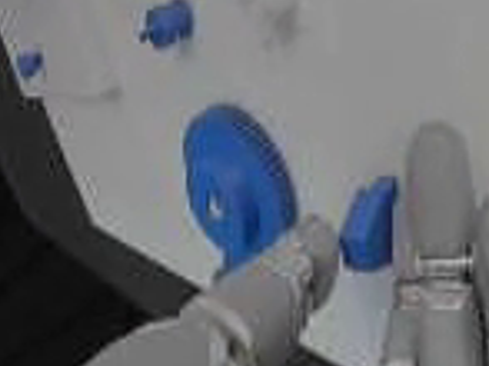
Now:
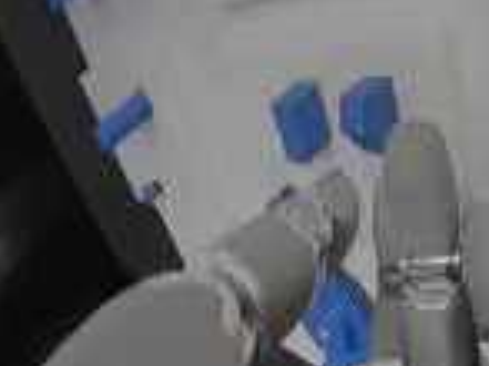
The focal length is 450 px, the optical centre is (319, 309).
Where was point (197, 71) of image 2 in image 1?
out of view
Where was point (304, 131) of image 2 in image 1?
out of view
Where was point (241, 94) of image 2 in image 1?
out of view
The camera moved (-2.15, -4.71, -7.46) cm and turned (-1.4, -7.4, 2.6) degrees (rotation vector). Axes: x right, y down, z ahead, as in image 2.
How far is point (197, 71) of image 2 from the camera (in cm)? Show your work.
In image 1: out of view, so can't triangulate
Estimated depth ≈ 22.3 cm
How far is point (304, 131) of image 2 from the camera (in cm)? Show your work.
In image 1: out of view, so can't triangulate
Estimated depth ≈ 16.4 cm
